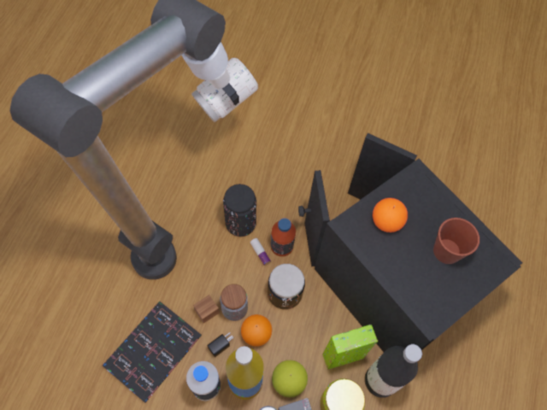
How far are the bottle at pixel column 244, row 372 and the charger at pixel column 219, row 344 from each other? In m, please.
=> ~0.23 meters
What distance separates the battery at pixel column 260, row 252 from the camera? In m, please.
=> Estimated at 1.44 meters.
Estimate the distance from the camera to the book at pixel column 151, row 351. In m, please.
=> Depth: 1.33 meters.
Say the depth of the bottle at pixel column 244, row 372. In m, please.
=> It's about 1.11 meters away.
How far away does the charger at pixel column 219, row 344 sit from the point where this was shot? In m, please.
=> The charger at pixel column 219, row 344 sits about 1.32 meters away.
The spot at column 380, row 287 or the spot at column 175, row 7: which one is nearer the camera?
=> The spot at column 175, row 7 is closer to the camera.
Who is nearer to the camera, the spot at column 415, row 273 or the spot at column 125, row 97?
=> The spot at column 415, row 273 is nearer.
